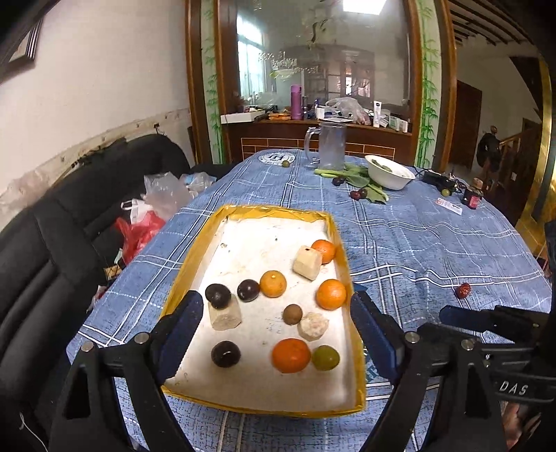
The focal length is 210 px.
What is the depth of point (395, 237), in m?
0.346
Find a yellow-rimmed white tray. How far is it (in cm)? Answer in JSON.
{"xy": [242, 242], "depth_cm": 34.2}
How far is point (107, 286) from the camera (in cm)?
63.4
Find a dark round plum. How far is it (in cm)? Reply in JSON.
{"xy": [219, 295], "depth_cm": 19.8}
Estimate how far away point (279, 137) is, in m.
1.229
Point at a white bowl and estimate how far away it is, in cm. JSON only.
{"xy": [396, 179], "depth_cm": 46.8}
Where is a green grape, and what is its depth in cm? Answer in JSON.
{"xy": [325, 358], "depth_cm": 17.2}
